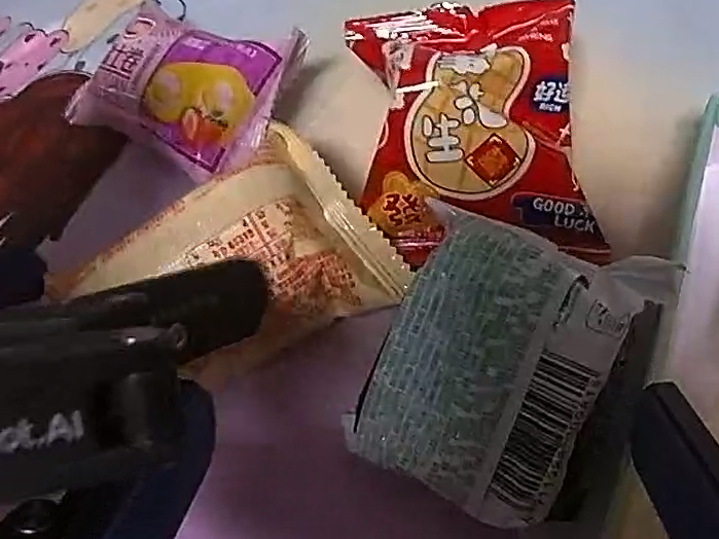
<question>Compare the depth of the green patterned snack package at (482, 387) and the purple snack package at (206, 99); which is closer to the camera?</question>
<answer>The green patterned snack package.</answer>
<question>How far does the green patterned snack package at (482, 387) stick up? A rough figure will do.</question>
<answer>4 cm.</answer>
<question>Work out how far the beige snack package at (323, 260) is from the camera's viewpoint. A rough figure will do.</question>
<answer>16 cm.</answer>
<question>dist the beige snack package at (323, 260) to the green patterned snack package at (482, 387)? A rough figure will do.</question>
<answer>5 cm.</answer>
